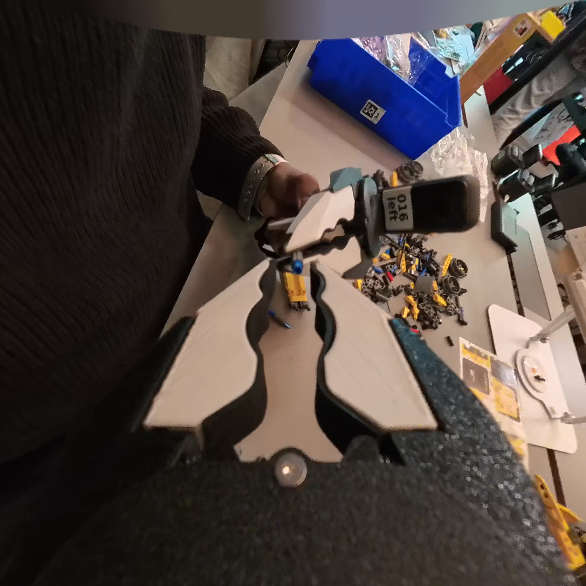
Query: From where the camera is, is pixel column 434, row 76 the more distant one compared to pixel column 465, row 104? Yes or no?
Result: no
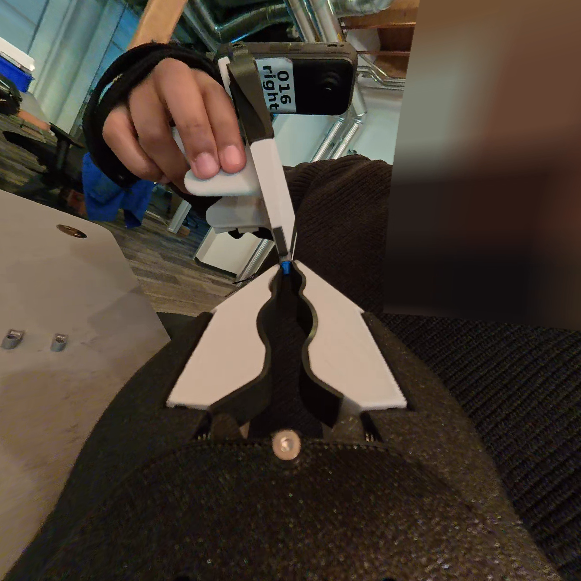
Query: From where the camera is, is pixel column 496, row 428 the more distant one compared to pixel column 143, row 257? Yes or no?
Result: no
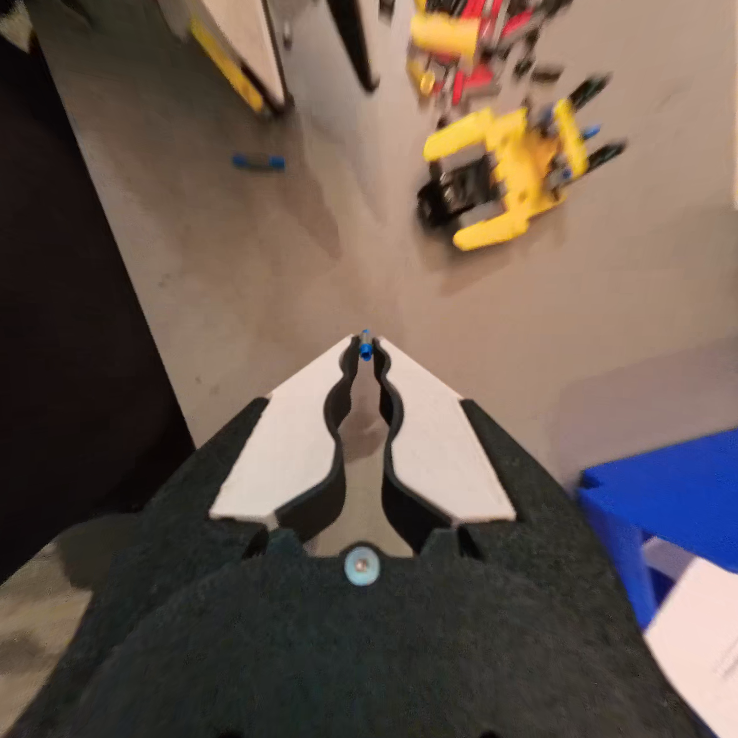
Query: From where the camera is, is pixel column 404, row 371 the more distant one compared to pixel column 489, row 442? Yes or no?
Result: yes
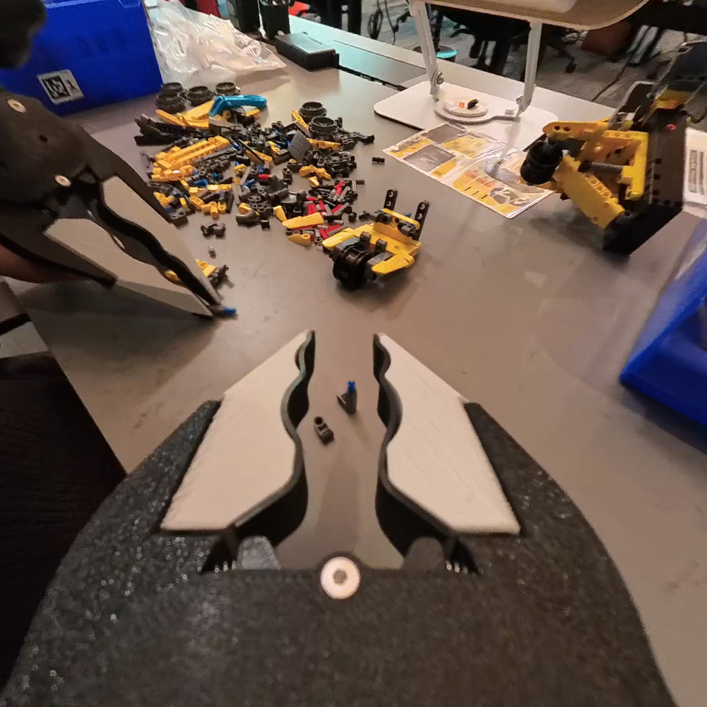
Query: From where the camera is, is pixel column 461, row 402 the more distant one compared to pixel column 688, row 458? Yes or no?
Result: no
